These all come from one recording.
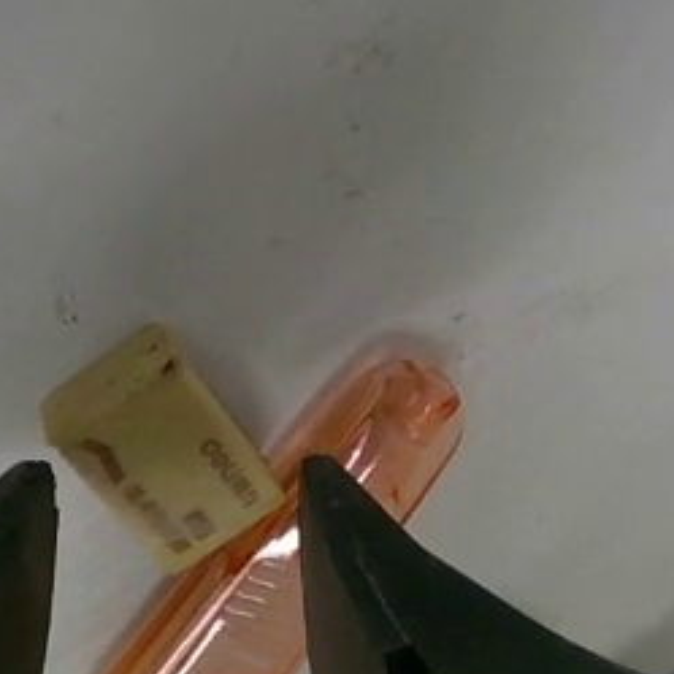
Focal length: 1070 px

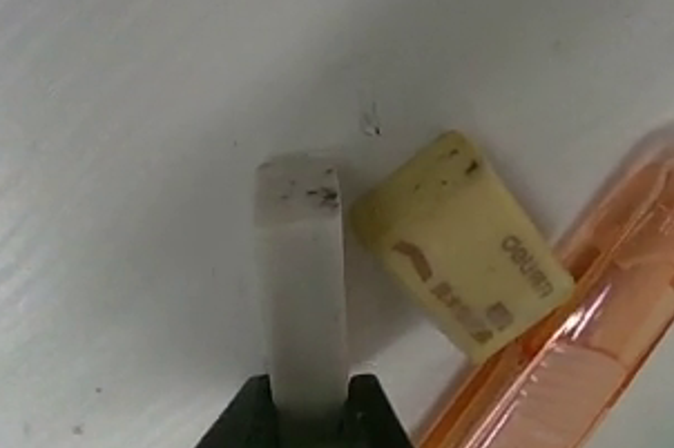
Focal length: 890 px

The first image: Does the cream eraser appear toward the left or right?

Left.

